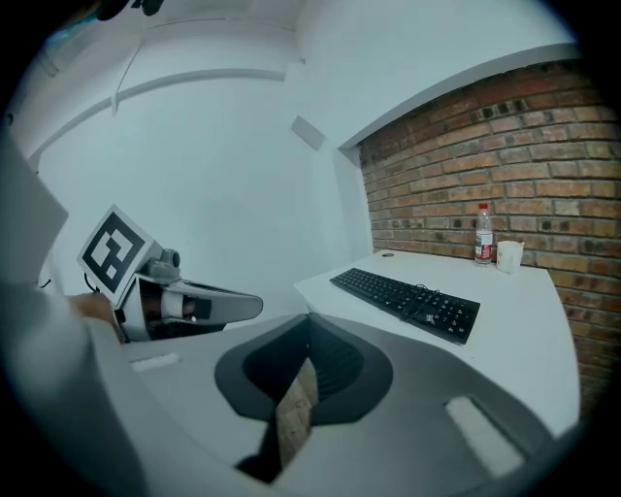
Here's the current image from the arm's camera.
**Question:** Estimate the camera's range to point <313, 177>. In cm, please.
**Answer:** 88.0 centimetres

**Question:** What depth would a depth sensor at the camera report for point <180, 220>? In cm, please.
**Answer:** 60.7 centimetres

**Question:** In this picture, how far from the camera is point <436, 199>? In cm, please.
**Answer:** 51.3 centimetres

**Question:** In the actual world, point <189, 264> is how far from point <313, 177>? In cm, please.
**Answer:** 87.2 centimetres

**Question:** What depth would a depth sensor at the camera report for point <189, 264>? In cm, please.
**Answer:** 63.8 centimetres

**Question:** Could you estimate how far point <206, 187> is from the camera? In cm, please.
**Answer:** 64.6 centimetres

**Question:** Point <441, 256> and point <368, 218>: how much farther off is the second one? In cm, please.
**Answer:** 37.2 centimetres

